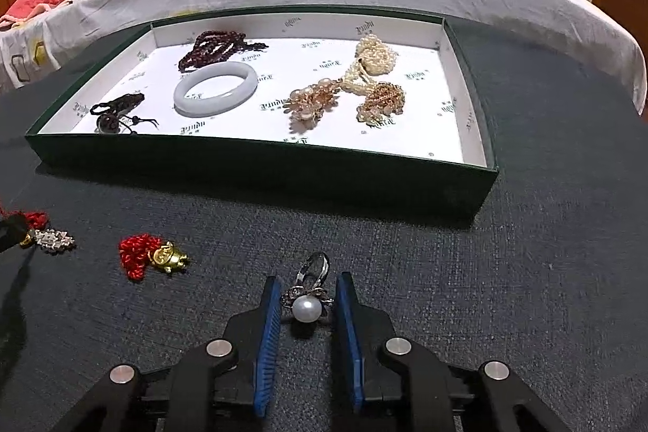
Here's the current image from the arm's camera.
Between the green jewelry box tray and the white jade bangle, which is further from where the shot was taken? The white jade bangle
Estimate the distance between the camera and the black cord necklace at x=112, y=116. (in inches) Approximately 8.6 inches
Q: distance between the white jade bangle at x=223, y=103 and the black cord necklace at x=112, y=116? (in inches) Approximately 3.8 inches
